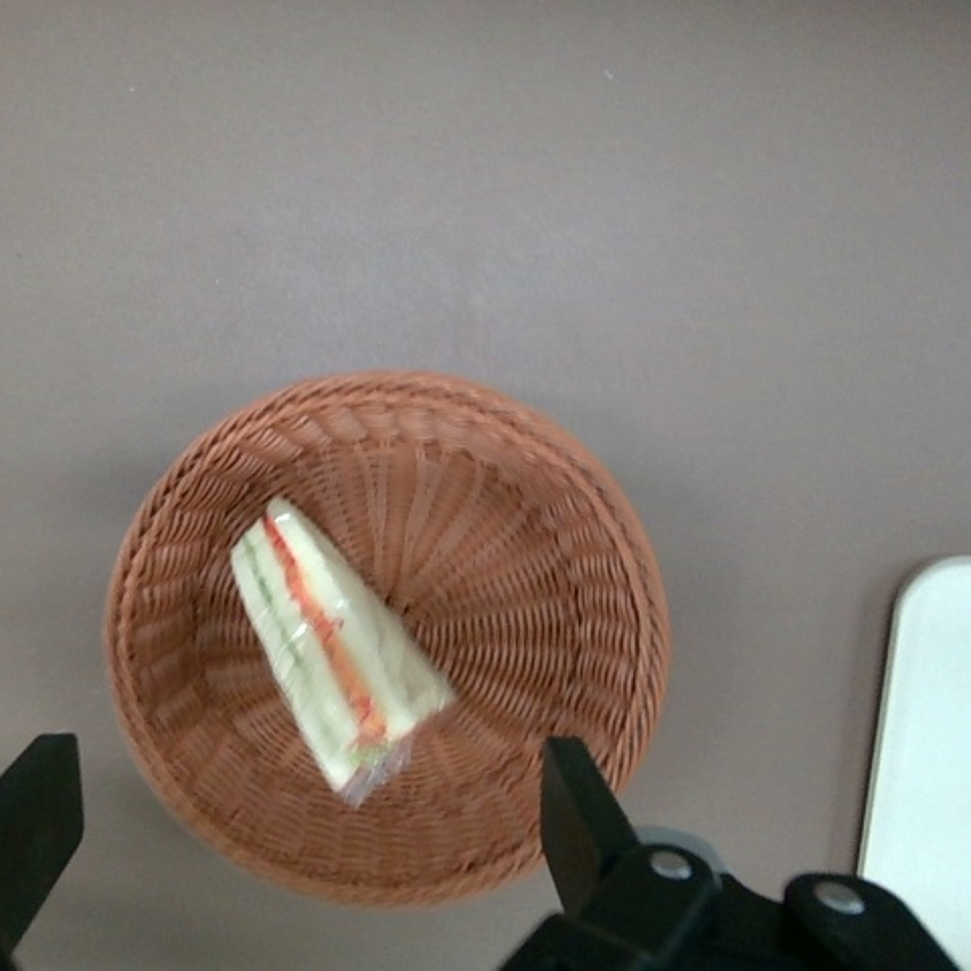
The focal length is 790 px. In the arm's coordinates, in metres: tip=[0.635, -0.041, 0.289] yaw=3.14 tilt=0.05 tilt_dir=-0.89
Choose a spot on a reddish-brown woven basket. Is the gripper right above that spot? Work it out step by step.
Reddish-brown woven basket: at (484, 524)
Where the gripper would land: (366, 527)
Offset right in the picture ≈ 0.065 m
Offset up in the picture ≈ 0.000 m
Picture right, in the arm's axes = (cos(yaw), sin(yaw)) = (cos(3.14), sin(3.14)) = (-1.000, 0.002)
Picture up, in the arm's axes = (-sin(yaw), cos(yaw)) = (-0.002, -1.000)
Move = offset right * picture right + offset up * picture up = 0.065 * (-1.000, 0.002) + 0.000 * (-0.002, -1.000) = (-0.065, 0.000) m
New position = tip + move = (0.635, -0.041) + (-0.065, 0.000) = (0.570, -0.041) m
Length of the move = sqrt((-0.065)^2 + 0.000^2) = 0.065 m
Lined up (within 0.02 m)? 0.065 >= 0.02, so no
